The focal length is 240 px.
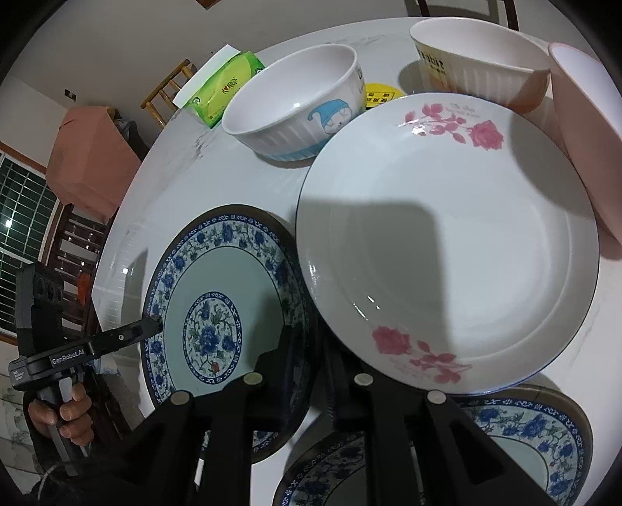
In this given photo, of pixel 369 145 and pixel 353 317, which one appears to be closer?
pixel 353 317

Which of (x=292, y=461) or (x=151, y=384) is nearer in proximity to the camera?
(x=292, y=461)

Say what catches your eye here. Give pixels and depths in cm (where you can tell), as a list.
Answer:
- blue cartoon (295, 104)
- white ribbed bowl (474, 62)
- pink bowl (586, 129)
- yellow lid (381, 95): 16.8 cm

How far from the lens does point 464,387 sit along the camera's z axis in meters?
0.07

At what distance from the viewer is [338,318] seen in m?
0.10

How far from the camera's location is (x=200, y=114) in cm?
27.4

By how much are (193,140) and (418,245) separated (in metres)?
0.38

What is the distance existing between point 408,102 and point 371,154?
0.161ft

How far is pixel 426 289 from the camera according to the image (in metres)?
0.12

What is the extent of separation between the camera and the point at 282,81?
0.554 feet

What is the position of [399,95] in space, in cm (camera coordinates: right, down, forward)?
(8.2, -15.4, 15.9)

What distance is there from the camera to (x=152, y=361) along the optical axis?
0.18m

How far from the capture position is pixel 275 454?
123 mm

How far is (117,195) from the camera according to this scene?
5.080 ft

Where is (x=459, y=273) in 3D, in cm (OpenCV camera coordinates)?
(8.1, 0.2, 10.8)

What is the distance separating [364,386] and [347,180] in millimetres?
115

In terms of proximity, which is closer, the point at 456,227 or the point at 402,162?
the point at 456,227

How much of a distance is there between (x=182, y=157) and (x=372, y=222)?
340mm
